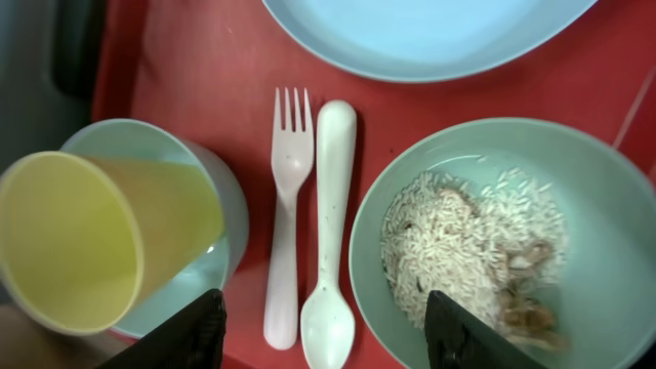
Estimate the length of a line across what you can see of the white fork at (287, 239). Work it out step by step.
True size: about 15.6 cm
Edge pixels: (282, 349), (296, 89)
Size in pixels = sqrt((296 - 282)^2 + (349 - 89)^2) = 260 px
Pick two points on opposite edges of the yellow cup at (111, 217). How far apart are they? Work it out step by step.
True size: about 6.6 cm
Edge pixels: (111, 159), (111, 325)
Size in pixels = 325 - 159 = 166 px
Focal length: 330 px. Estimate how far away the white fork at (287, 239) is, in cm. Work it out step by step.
Depth = focal length * true size / size in pixels = 330 * 15.6 / 260 = 19.8 cm
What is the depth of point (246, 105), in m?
0.198
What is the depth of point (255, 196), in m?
0.205
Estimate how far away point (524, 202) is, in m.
0.161
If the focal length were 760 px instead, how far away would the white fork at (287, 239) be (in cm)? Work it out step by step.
Depth = focal length * true size / size in pixels = 760 * 15.6 / 260 = 45.6 cm
